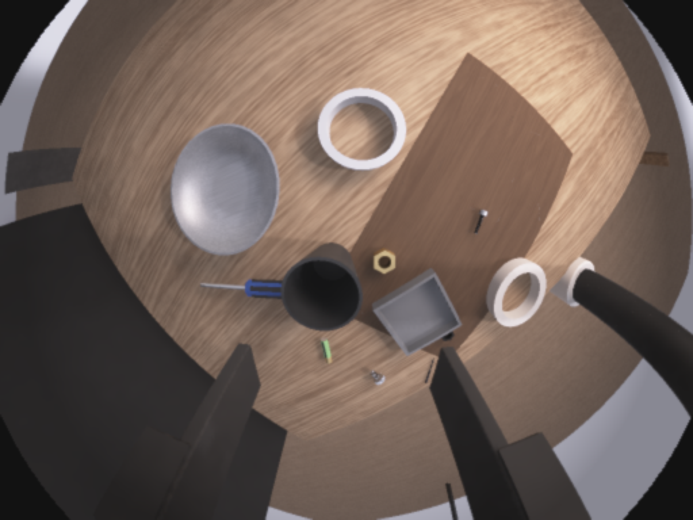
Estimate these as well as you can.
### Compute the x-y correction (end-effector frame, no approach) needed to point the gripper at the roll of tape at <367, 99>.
Move 2.3 centimeters right and 17.8 centimeters up.

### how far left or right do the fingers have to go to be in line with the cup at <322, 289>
Just about 2.9 centimeters left.

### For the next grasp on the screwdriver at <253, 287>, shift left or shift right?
Left.

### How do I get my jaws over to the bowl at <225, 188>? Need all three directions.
To get to the bowl at <225, 188>: 15.8 centimeters left, 8.0 centimeters up and 21.2 centimeters forward.

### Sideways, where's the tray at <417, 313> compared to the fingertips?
My estimate is 9.8 centimeters right.

